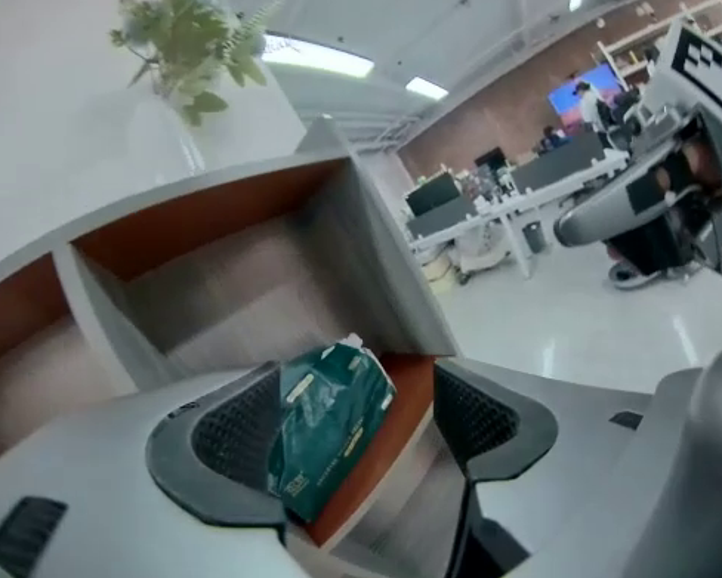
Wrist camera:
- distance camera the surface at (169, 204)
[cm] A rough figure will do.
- approx. 12 cm
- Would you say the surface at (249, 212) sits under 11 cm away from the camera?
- no
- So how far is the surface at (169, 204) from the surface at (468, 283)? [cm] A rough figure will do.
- approx. 307 cm
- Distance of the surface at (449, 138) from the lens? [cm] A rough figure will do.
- approx. 370 cm
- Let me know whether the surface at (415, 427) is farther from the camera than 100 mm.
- yes
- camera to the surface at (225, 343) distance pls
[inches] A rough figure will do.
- approx. 9 in
